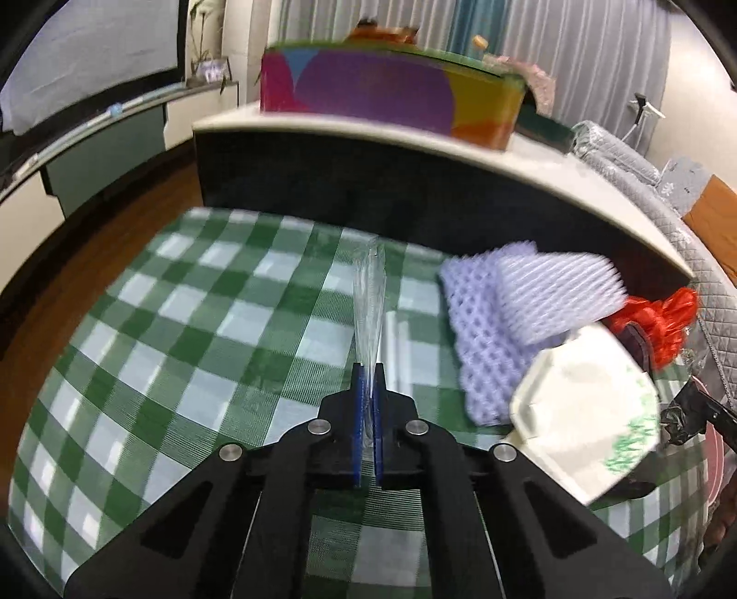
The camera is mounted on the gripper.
the white foam container at (585, 410) distance from the pale desktop at (576, 184) (cm) = 23.0
d_depth(point (576, 262), the white foam container at (585, 410)) (cm) = 4.1
point (512, 385) z-depth (cm) = 15.5
estimated depth of the pale desktop at (576, 184) (cm) = 21.7
true distance point (576, 262) to point (130, 354) (cm) = 31.2
